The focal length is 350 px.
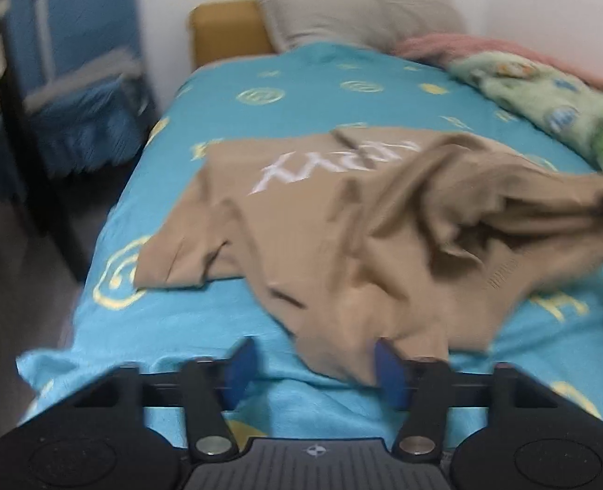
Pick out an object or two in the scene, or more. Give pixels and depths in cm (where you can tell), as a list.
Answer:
- teal bedsheet (314, 90): 59.5 cm
- tan headboard (225, 30): 89.2 cm
- grey pillow (351, 11): 84.8 cm
- tan T-shirt (337, 225)
- blue chair (77, 66): 92.0 cm

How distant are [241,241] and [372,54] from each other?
827 millimetres

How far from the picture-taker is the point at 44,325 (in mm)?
673

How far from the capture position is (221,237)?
0.843ft

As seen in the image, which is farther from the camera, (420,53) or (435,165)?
(420,53)

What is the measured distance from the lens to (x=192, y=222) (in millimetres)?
273

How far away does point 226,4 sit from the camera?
2.945 ft

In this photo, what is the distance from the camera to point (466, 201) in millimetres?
173

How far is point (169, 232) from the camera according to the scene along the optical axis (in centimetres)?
26.2

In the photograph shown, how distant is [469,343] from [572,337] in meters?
0.106

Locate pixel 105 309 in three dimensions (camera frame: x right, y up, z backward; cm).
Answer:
(-15.0, -4.8, -23.1)

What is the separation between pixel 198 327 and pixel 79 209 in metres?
1.096

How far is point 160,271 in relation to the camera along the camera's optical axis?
0.240m

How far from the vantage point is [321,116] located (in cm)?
49.0

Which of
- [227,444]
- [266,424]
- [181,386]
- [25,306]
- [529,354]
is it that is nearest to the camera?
[227,444]

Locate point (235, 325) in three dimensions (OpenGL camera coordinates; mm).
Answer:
(-42, -50, -211)

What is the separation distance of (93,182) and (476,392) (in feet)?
4.508

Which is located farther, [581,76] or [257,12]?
[257,12]
